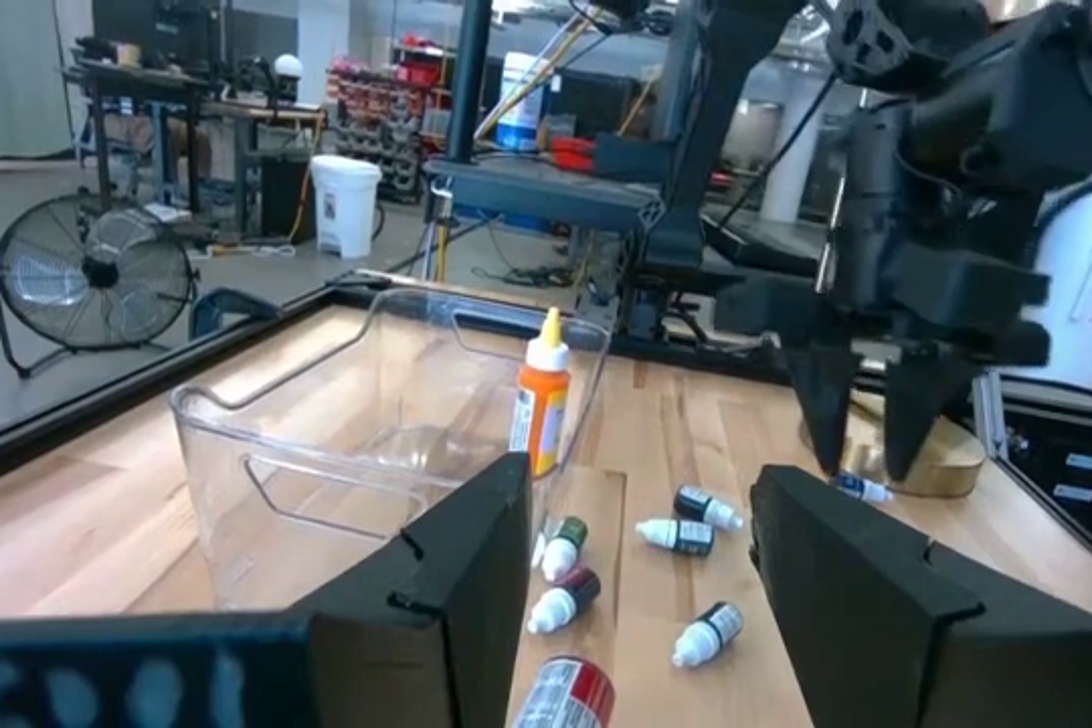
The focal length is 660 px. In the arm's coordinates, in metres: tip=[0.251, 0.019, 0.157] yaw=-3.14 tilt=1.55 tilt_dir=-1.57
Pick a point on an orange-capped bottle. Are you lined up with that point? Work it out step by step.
Orange-capped bottle: at (542, 395)
Going straight down, the gripper lands: below the image
Gap right in the image ≈ -0.024 m
Gap up in the image ≈ 0.225 m
Image right, in the arm's axes = (cos(yaw), sin(yaw)) = (cos(-3.14), sin(-3.14)) = (-1.000, -0.002)
Image up, in the arm's axes = (-sin(yaw), cos(yaw)) = (0.002, -1.000)
Move = gap right * image right + gap up * image up = -0.024 * (-1.000, -0.002) + 0.225 * (0.002, -1.000) = (0.024, -0.225) m
Target = tip + move = (0.251, 0.019) + (0.024, -0.225) = (0.275, -0.206) m
Distance to move = sqrt(0.024^2 + (-0.225)^2) = 0.226 m
Lined up (within 0.02 m)? 0.226 >= 0.02, so no
